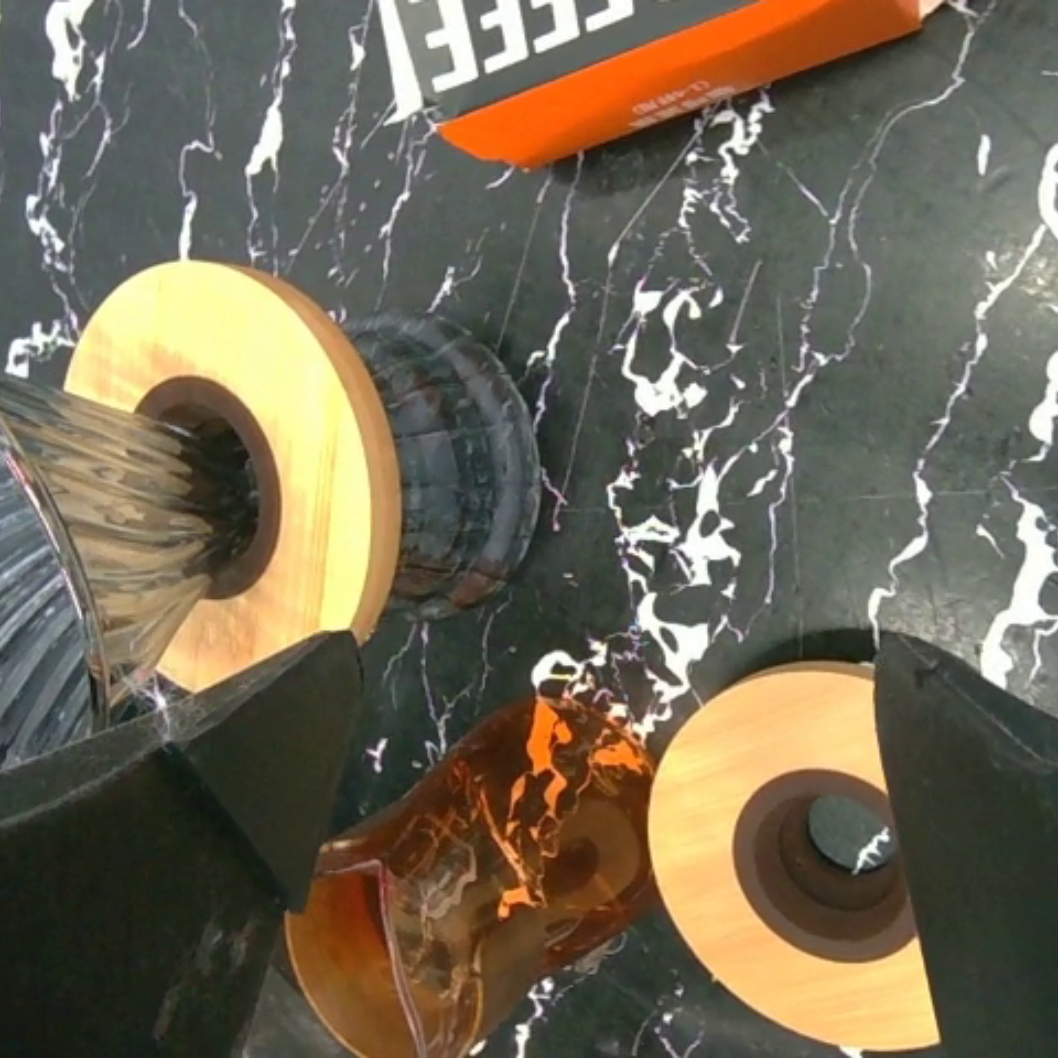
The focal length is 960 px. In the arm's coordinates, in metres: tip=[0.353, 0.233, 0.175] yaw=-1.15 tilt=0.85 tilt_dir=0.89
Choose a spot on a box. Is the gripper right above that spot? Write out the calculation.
Box: at (543, 76)
Where the gripper would land: (867, 533)
Gap right in the image ≈ -0.075 m
Gap up in the image ≈ 0.126 m
Image right, in the arm's axes = (cos(yaw), sin(yaw)) = (cos(-1.15), sin(-1.15)) = (0.408, -0.913)
Image up, in the arm's axes = (-sin(yaw), cos(yaw)) = (0.913, 0.408)
Move = gap right · image right + gap up · image up = -0.075 · (0.408, -0.913) + 0.126 · (0.913, 0.408) = (0.084, 0.120) m
New position = tip + move = (0.353, 0.233) + (0.084, 0.120) = (0.437, 0.353) m
Distance to move = √(0.084² + 0.120²) = 0.146 m
Lined up (within 0.02 m)? 0.146 ≥ 0.02, so no
